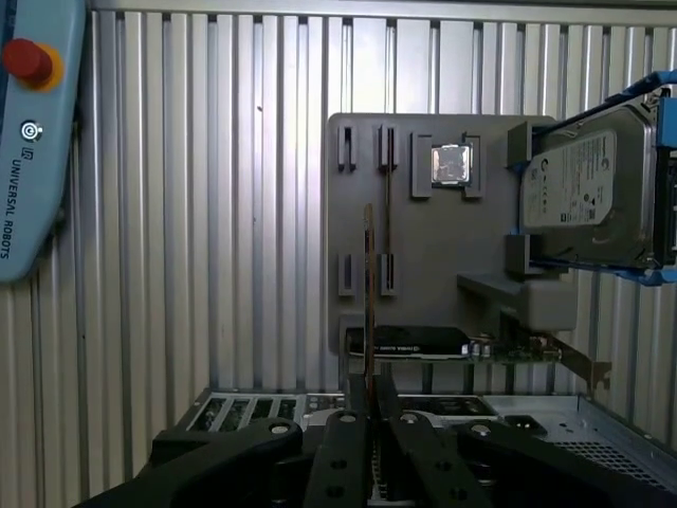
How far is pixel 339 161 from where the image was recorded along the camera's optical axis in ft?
1.163

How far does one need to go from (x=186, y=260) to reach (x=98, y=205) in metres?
0.091

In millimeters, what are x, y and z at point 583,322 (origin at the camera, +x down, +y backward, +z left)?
(59, -386, -227)

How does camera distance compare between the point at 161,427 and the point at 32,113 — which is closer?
the point at 32,113

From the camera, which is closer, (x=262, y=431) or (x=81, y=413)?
(x=262, y=431)

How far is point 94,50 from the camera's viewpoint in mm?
358

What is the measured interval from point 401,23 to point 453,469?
37.8 centimetres

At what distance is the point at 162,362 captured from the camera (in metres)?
0.375

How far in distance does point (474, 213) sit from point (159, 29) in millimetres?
319

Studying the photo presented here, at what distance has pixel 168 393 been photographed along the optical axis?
1.238 ft

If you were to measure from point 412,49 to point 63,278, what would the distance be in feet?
1.215

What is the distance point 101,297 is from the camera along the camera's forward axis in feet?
1.222

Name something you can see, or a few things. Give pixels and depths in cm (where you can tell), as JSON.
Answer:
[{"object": "pale blue teach pendant", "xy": [32, 139], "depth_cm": 32.3}, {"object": "small square chip", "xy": [452, 163], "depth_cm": 36.1}, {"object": "metal bracket", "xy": [579, 363], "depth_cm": 27.9}, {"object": "ram", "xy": [369, 287]}]

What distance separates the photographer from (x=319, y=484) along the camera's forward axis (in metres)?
0.081

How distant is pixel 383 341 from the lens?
31.2cm

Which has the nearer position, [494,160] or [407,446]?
[407,446]

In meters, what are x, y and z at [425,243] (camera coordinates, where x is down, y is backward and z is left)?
(-0.013, -0.373, -0.077)

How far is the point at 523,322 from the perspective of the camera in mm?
250
